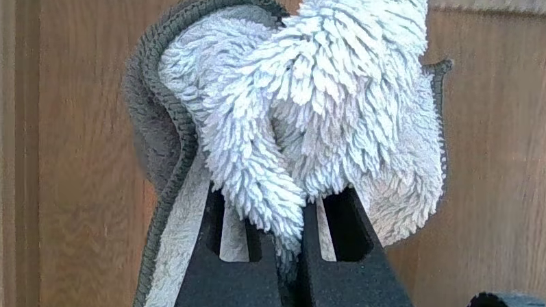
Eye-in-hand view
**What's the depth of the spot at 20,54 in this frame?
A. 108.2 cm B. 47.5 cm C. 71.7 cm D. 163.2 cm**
B. 47.5 cm

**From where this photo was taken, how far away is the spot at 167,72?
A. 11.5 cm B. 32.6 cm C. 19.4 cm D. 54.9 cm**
A. 11.5 cm

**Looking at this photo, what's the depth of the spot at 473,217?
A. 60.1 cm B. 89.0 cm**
A. 60.1 cm

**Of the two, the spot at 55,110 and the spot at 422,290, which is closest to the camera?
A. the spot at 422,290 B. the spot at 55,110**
B. the spot at 55,110

